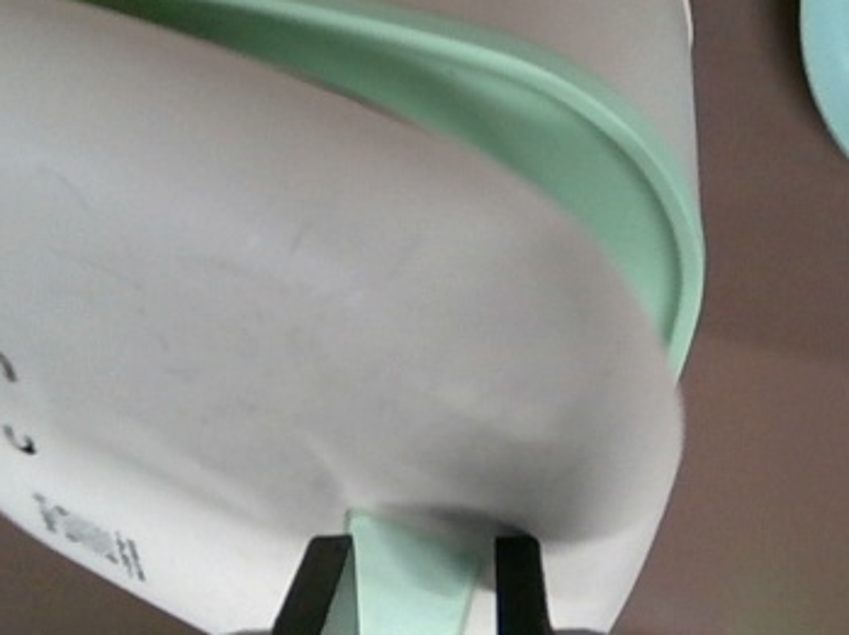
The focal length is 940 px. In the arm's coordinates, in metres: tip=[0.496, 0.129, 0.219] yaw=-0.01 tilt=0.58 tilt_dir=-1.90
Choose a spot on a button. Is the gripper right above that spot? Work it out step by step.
Button: pixel (422, 575)
Spot straight below the gripper: (434, 550)
Error right in the picture ≈ -0.002 m
Error up in the picture ≈ -0.007 m
Picture right, in the arm's axes = (cos(yaw), sin(yaw)) = (cos(-0.01), sin(-0.01)) = (1.000, -0.010)
Picture up, in the arm's axes = (-sin(yaw), cos(yaw)) = (0.010, 1.000)
Move = error right × picture right + error up × picture up = -0.002 × (1.000, -0.010) + (-0.007) × (0.010, 1.000) = (-0.002, -0.007) m
Goal = tip + move = (0.496, 0.129) + (-0.002, -0.007) = (0.494, 0.122) m
Length of the move = √((-0.002)² + (-0.007)²) = 0.007 m
Lined up (within 0.02 m)? 0.007 < 0.02, so yes
